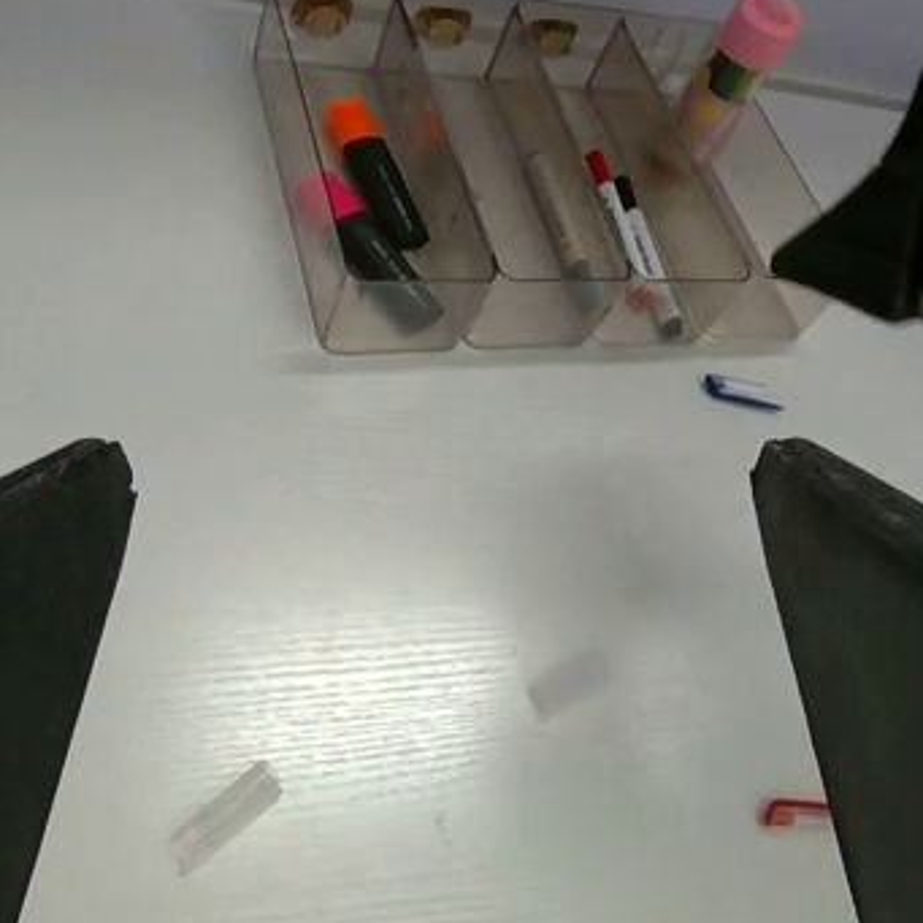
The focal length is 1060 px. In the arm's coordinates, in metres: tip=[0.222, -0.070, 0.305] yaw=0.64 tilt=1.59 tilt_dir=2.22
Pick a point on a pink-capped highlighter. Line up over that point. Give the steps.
Pink-capped highlighter: at (415, 307)
Where the gripper would land: (193, 916)
Error right in the image ≈ 0.058 m
Error up in the image ≈ 0.266 m
Image right, in the arm's axes = (cos(yaw), sin(yaw)) = (cos(0.64), sin(0.64)) = (0.802, 0.597)
Image up, in the arm's axes = (-sin(yaw), cos(yaw)) = (-0.597, 0.802)
Move = error right · image right + error up · image up = 0.058 · (0.802, 0.597) + 0.266 · (-0.597, 0.802) = (-0.112, 0.248) m
Target = tip + move = (0.222, -0.070) + (-0.112, 0.248) = (0.110, 0.178) m
Distance to move = √((-0.112)² + 0.248²) = 0.272 m
Lined up before the move (within 0.02 m)? 0.272 ≥ 0.02, so no
